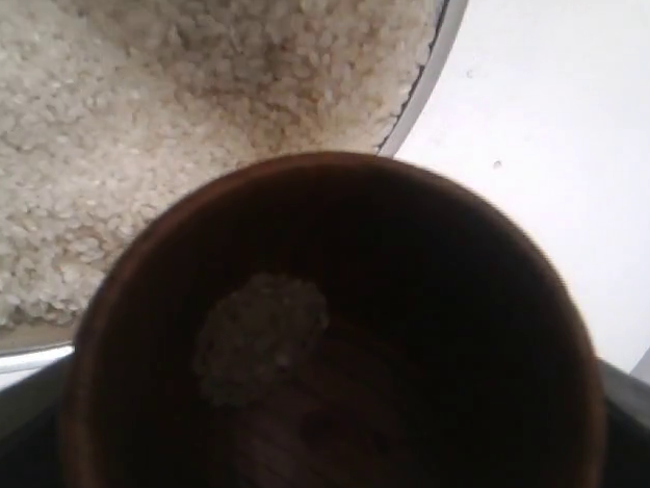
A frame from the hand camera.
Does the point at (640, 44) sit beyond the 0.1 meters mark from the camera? yes
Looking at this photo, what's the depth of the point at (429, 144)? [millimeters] About 209 millimeters.
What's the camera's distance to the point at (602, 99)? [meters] The point at (602, 99) sits about 0.234 meters away.
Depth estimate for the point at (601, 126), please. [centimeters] It's roughly 24.6 centimeters from the lens.
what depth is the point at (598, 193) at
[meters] Maybe 0.283 meters.
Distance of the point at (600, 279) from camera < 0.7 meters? yes
